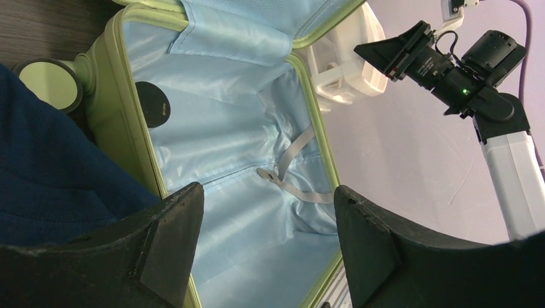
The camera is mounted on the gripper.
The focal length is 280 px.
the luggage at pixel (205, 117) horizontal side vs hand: left
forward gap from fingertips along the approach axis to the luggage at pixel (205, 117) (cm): 27.2
